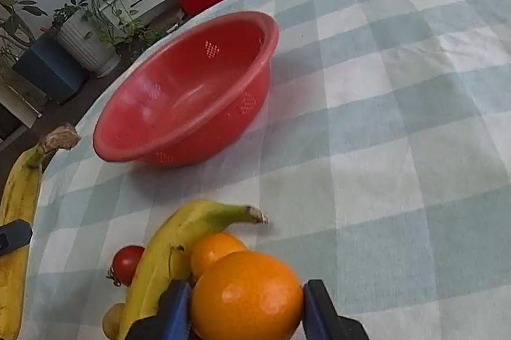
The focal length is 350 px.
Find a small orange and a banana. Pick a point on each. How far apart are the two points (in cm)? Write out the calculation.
Small orange: pixel (216, 246), depth ≈ 19.9 cm
Banana: pixel (165, 259), depth ≈ 21.4 cm
Gap across the image ≈ 3.5 cm
Depth gap = 21.4 - 19.9 = 1.5 cm
Straight-line distance = sqrt(gap across the image^2 + depth gap^2) = sqrt(3.5^2 + 1.5^2) = 3.8 cm
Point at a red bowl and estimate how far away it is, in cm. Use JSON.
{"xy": [191, 99], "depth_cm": 36.9}
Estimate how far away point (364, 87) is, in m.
0.25
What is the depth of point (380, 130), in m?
0.22
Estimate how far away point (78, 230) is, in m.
0.34
